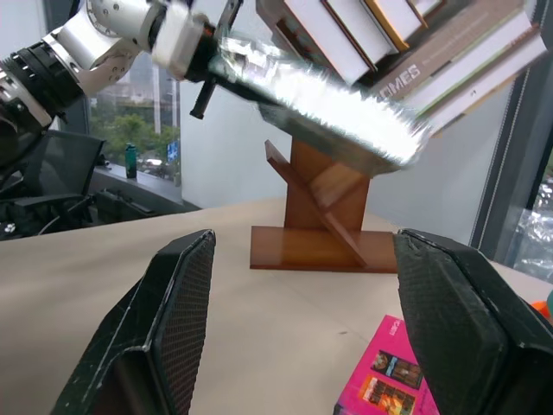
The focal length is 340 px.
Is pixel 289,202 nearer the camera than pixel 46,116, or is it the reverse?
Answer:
pixel 46,116
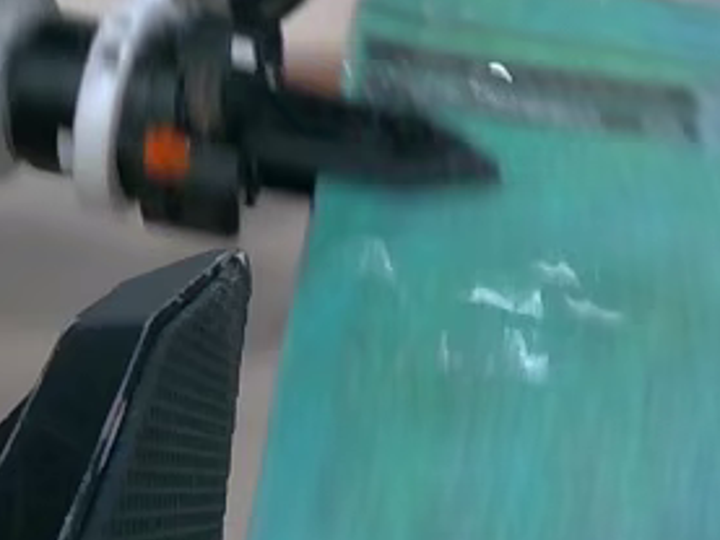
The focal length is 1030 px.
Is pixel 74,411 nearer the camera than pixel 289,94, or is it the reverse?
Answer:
pixel 74,411
